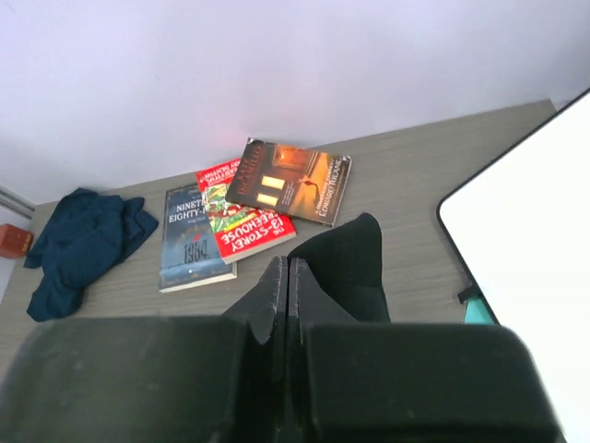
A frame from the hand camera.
- distance from camera to the spot at pixel x=383, y=43: 51.1 cm.
- nearer of the spot at pixel x=394, y=253 and the spot at pixel x=172, y=227: The spot at pixel x=394, y=253.
- further back: the spot at pixel x=212, y=421 or the spot at pixel x=284, y=28: The spot at pixel x=284, y=28.
- the spot at pixel x=75, y=41 camera depth: 49.2 cm.
- the spot at pixel x=219, y=236 z distance from camera: 61.1 cm.
